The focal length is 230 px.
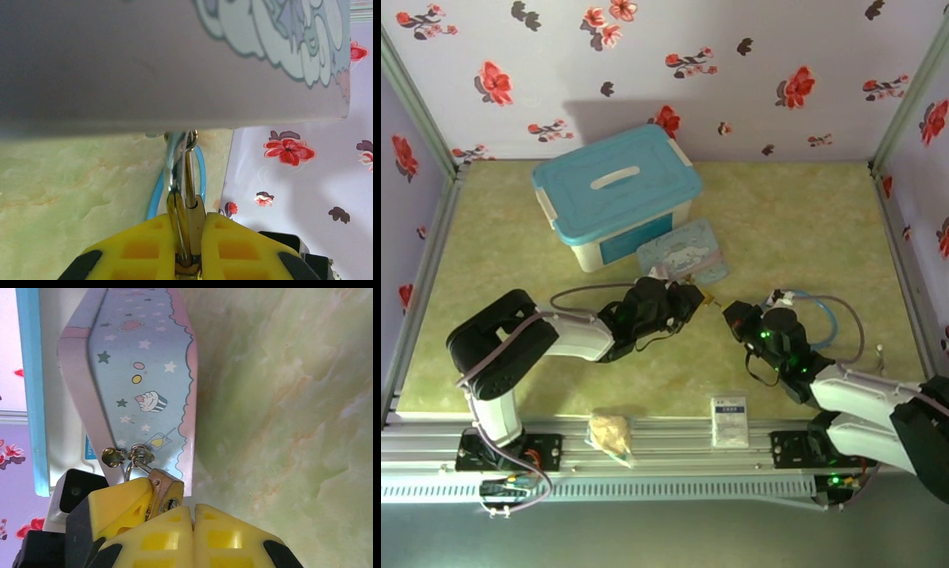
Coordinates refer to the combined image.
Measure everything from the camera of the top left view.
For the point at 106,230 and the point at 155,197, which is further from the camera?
the point at 155,197

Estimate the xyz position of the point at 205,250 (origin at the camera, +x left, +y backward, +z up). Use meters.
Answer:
(-0.006, -0.067, -0.032)

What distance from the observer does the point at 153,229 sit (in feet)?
0.251

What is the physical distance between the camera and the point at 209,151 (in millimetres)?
412

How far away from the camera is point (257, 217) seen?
0.589 m

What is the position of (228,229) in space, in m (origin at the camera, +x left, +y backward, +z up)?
(-0.014, -0.077, -0.029)

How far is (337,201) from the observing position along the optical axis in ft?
1.765

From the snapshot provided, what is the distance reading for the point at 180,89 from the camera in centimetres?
4.4

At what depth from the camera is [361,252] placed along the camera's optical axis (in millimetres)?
508

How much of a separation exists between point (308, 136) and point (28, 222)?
23.77 inches

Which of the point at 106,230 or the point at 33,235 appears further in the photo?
the point at 106,230

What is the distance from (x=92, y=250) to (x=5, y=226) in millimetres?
76

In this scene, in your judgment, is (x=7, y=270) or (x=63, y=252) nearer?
(x=7, y=270)

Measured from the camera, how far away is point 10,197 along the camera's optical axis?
109mm

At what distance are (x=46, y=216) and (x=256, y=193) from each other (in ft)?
1.793

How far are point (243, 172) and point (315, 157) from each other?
177 mm

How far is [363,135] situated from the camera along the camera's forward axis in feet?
1.775
